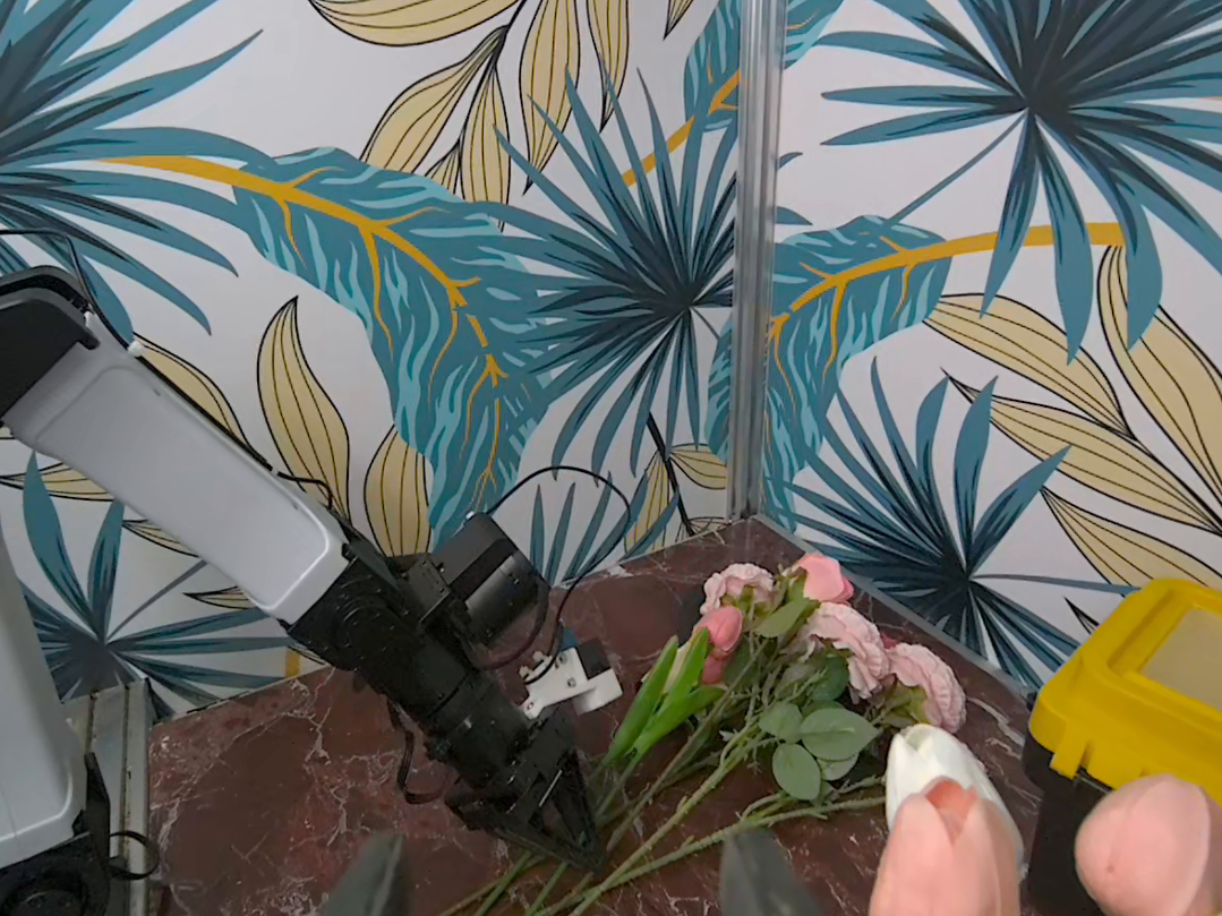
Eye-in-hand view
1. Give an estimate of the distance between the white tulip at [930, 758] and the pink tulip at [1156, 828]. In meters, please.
About 0.057m, straight-line.
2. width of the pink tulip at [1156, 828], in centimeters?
About 4.0cm.
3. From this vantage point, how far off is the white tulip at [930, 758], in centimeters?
It's roughly 23.5cm from the lens.
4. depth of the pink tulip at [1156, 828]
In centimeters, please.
About 20.9cm.
